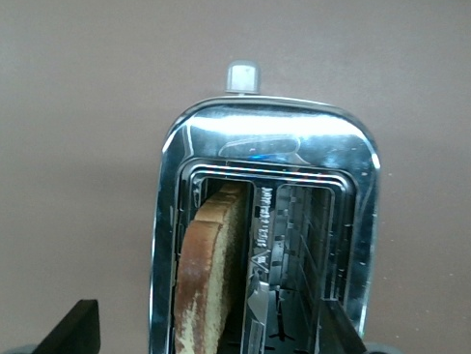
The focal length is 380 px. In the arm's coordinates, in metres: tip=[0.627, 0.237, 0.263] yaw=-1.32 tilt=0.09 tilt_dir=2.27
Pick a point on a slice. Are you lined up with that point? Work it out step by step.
Slice: at (207, 272)
Where the gripper would land: (229, 239)
Offset right in the image ≈ -0.008 m
Offset up in the image ≈ -0.004 m
Image right, in the arm's axes = (cos(yaw), sin(yaw)) = (cos(-1.32), sin(-1.32)) = (0.248, -0.969)
Image up, in the arm's axes = (-sin(yaw), cos(yaw)) = (0.969, 0.248)
Move = offset right × image right + offset up × image up = -0.008 × (0.248, -0.969) + (-0.004) × (0.969, 0.248) = (-0.006, 0.007) m
New position = tip + move = (0.627, 0.237) + (-0.006, 0.007) = (0.621, 0.244) m
Length of the move = √((-0.006)² + 0.007²) = 0.009 m
Lined up (within 0.02 m)? 0.009 < 0.02, so yes
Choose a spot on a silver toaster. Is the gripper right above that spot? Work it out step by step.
Silver toaster: at (304, 157)
Where the gripper would land: (229, 239)
Offset right in the image ≈ 0.050 m
Offset up in the image ≈ 0.055 m
Image right, in the arm's axes = (cos(yaw), sin(yaw)) = (cos(-1.32), sin(-1.32)) = (0.248, -0.969)
Image up, in the arm's axes = (-sin(yaw), cos(yaw)) = (0.969, 0.248)
Move = offset right × image right + offset up × image up = 0.050 × (0.248, -0.969) + 0.055 × (0.969, 0.248) = (0.066, -0.035) m
New position = tip + move = (0.627, 0.237) + (0.066, -0.035) = (0.693, 0.202) m
Length of the move = √(0.066² + (-0.035)²) = 0.075 m
Lined up (within 0.02 m)? 0.075 ≥ 0.02, so no
